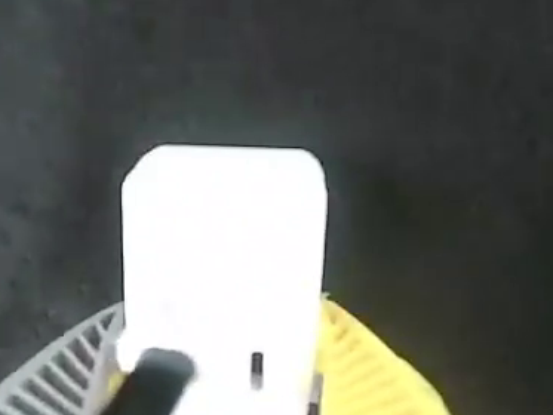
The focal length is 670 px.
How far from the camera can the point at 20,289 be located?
0.397 feet

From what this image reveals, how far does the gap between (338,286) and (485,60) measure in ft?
0.149

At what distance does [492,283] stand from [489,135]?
0.027 m

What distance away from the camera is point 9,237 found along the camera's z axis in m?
0.118

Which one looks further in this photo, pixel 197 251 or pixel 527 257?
pixel 527 257

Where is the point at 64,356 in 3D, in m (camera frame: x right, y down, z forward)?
(-0.034, 0.024, 0.105)

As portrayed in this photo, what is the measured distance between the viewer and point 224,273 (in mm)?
106

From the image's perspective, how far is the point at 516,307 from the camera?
128mm

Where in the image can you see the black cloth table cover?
(503, 52)

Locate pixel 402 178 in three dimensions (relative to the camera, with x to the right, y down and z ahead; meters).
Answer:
(0.022, -0.005, 0.121)

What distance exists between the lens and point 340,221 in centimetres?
12.2

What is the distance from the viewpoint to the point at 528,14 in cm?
11.5

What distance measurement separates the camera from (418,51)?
11.5 centimetres

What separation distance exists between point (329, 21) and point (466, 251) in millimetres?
47

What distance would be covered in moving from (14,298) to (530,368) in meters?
0.097

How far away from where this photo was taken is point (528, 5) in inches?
4.50

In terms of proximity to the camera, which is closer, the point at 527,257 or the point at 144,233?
the point at 144,233
